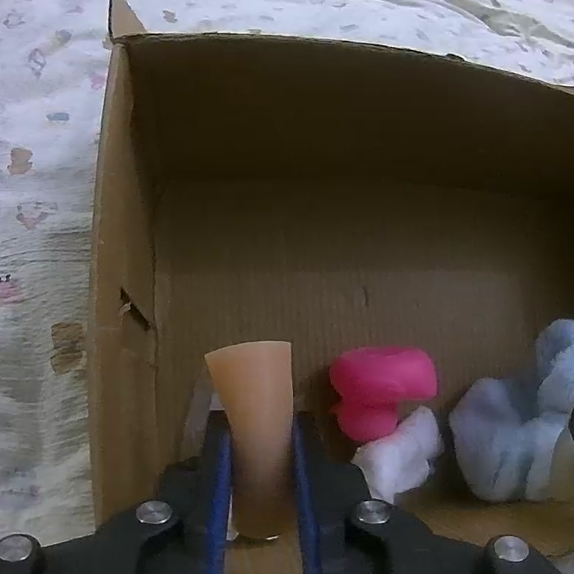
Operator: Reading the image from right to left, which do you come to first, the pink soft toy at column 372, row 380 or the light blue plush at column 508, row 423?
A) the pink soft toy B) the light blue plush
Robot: B
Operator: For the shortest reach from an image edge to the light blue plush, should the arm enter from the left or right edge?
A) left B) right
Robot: B
